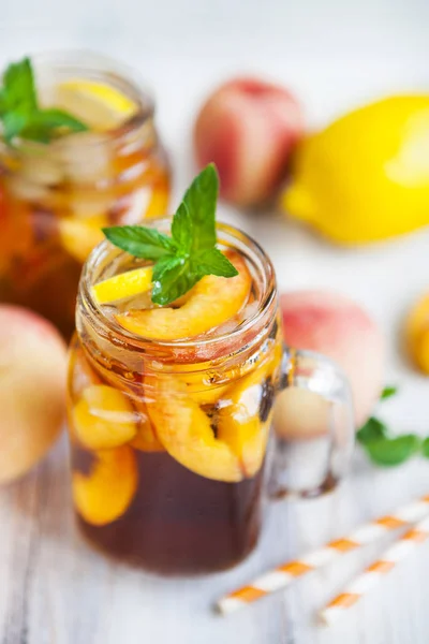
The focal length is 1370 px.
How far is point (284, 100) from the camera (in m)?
0.713
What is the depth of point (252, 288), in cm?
51.4
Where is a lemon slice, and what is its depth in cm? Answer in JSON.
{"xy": [94, 103], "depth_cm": 61.8}
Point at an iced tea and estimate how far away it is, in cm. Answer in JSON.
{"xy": [175, 413], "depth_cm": 48.9}
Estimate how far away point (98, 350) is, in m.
0.499
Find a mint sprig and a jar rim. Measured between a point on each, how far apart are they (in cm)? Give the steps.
Mint sprig: at (181, 242), depth ≈ 50.4 cm
Jar rim: at (190, 342), depth ≈ 47.9 cm
Difference in the image plane ≈ 3.7 cm
Depth difference = 50.4 - 47.9 = 2.5 cm
Distance = √(difference in the image plane² + depth difference²) = √(3.7² + 2.5²) = 4.5 cm
